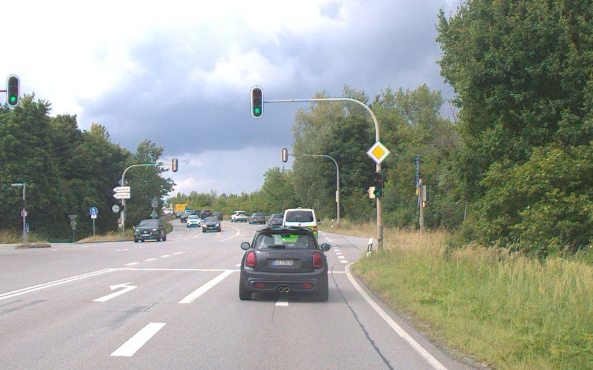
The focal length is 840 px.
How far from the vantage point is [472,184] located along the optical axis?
29.8 m

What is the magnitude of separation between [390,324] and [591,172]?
43.2 feet

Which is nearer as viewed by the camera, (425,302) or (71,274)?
(425,302)

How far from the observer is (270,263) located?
15.3 m

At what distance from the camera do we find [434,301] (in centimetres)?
1494

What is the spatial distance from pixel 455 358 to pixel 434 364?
57 cm

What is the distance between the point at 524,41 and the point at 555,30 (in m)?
0.99

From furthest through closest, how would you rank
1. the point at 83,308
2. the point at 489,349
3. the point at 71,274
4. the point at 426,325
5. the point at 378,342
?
the point at 71,274
the point at 83,308
the point at 426,325
the point at 378,342
the point at 489,349

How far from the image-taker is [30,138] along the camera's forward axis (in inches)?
2672

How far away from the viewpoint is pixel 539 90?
84.2 feet

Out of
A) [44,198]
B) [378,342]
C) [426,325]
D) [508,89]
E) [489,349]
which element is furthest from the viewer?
[44,198]

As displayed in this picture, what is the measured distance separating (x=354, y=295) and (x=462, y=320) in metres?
5.70

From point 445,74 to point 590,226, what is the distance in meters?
7.66

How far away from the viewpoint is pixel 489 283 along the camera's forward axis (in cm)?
1659

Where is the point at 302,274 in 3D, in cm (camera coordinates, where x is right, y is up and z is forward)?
(10, -157, 1548)

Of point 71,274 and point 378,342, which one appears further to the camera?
point 71,274

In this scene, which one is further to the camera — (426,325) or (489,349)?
(426,325)

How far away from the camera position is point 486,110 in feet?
88.4

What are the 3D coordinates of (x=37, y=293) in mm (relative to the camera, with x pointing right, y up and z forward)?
(-5349, -2128, 17192)

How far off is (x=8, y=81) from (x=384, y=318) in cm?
2052

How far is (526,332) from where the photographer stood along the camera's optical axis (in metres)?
11.2

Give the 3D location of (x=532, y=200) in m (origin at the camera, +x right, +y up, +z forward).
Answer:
(7.33, -0.48, 26.38)

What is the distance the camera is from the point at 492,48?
25.5m
